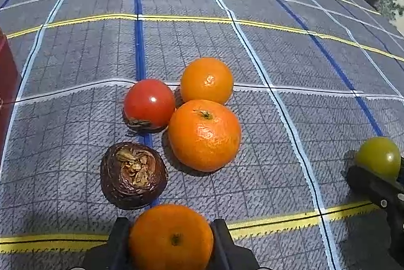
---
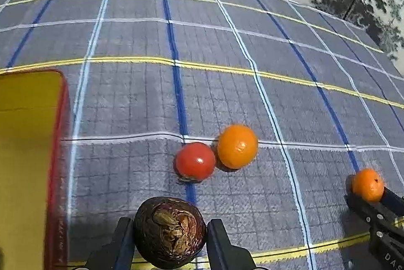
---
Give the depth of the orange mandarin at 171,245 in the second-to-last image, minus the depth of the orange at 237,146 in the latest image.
-10.5 cm.

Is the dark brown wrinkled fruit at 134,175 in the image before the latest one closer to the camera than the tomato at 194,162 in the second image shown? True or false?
True.

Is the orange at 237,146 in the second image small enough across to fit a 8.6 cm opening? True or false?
True.

